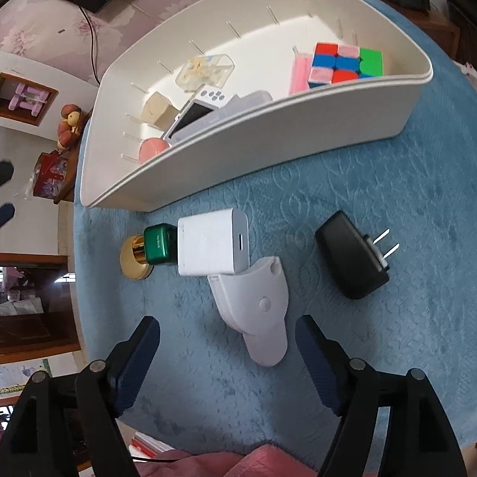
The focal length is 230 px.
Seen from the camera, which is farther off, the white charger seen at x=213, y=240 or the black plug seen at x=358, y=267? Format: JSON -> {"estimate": "white charger"}
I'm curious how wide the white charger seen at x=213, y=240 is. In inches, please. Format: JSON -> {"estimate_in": 2.2}
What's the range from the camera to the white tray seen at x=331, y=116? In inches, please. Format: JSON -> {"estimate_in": 3.9}
